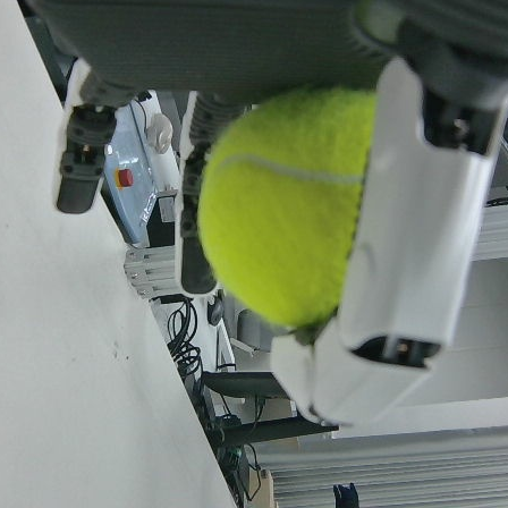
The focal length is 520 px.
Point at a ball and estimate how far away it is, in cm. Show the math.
Position in the image: (294, 202)
Edges: (260, 314), (297, 91)
Apparent size = √((297 − 260)² + (314 − 91)²) = 226 px
Physical size ≈ 4.8 cm
Depth = focal length × physical size / apparent size = 520 × 4.8 / 226 = 11.0 cm
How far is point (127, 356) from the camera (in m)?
0.644
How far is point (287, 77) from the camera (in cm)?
10.3
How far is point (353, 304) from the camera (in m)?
0.084
